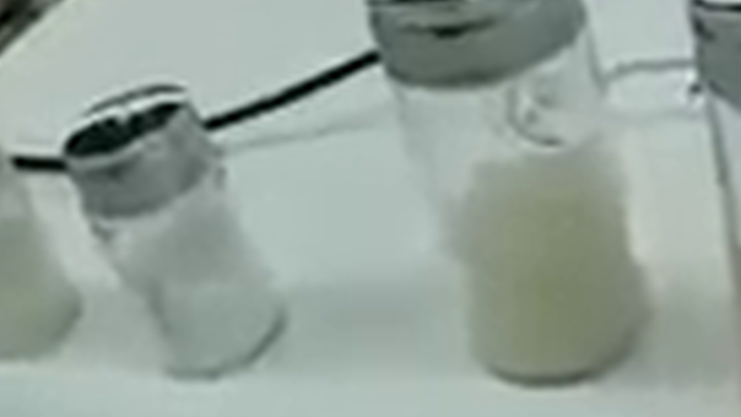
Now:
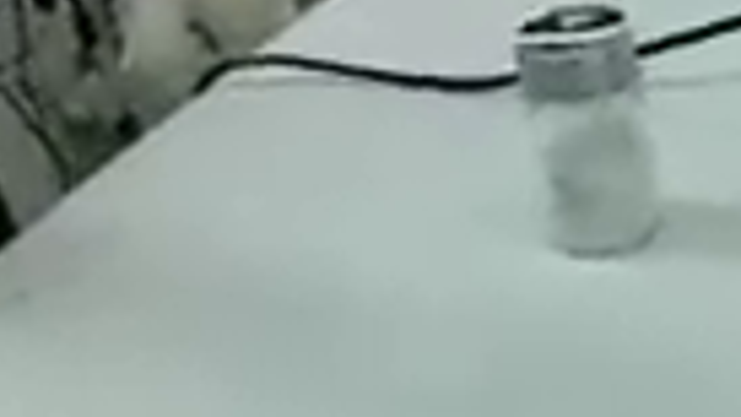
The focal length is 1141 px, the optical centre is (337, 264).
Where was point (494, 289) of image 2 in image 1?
out of view
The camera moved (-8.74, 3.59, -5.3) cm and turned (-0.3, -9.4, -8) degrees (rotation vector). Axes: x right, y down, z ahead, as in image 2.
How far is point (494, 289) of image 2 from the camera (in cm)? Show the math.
Same point in image 1: out of view, so can't triangulate
Depth ≈ 44.7 cm
